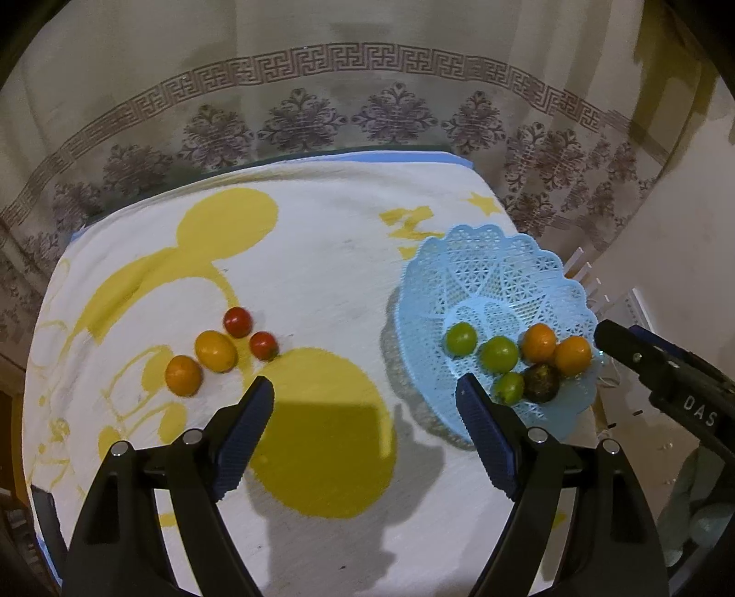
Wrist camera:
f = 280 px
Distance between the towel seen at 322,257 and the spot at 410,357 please About 16 cm.
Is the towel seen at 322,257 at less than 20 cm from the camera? Nope.
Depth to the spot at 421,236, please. About 31 cm.
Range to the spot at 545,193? About 47 cm.
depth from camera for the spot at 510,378 About 22 cm.
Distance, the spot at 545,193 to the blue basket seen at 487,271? About 37 cm.
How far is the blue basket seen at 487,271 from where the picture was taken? About 28 cm.
